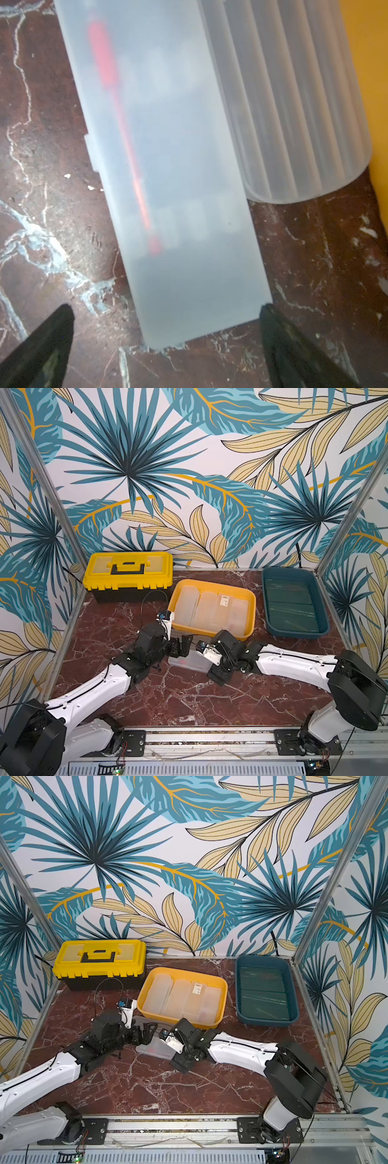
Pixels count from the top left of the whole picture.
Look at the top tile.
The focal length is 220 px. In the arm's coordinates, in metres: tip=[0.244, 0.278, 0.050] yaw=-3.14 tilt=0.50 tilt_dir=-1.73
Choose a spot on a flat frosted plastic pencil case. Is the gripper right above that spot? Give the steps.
Flat frosted plastic pencil case: at (172, 168)
Spot straight below the gripper: (164, 299)
Gap right in the picture ≈ 0.004 m
Gap up in the picture ≈ 0.062 m
Picture right, in the arm's axes = (cos(yaw), sin(yaw)) = (cos(-3.14), sin(-3.14)) = (-1.000, -0.002)
Picture up, in the arm's axes = (-sin(yaw), cos(yaw)) = (0.002, -1.000)
Move = gap right × picture right + gap up × picture up = 0.004 × (-1.000, -0.002) + 0.062 × (0.002, -1.000) = (-0.004, -0.062) m
Target = tip + move = (0.244, 0.278) + (-0.004, -0.062) = (0.240, 0.216) m
Length of the move = √((-0.004)² + (-0.062)²) = 0.062 m
Lined up (within 0.02 m)? 0.062 ≥ 0.02, so no
